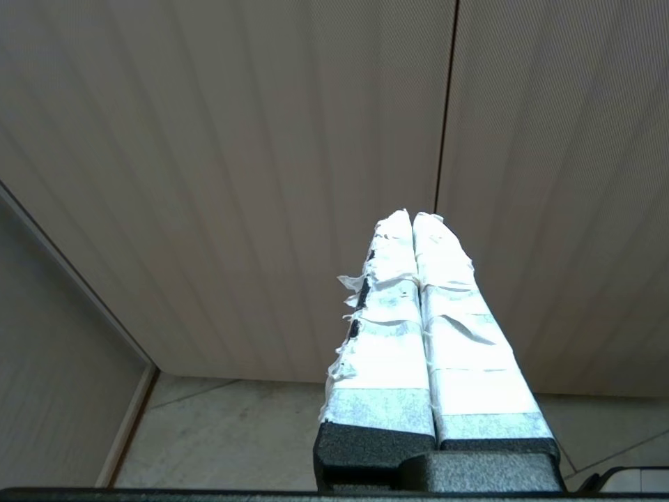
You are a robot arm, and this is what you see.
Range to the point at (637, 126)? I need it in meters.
Somewhere near 0.33 meters.

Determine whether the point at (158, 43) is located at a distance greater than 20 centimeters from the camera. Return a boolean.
True

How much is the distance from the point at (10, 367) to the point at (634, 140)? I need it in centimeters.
The distance is about 68 centimeters.

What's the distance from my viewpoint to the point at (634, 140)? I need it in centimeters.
Approximately 34 centimeters.

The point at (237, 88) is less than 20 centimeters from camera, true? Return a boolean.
False

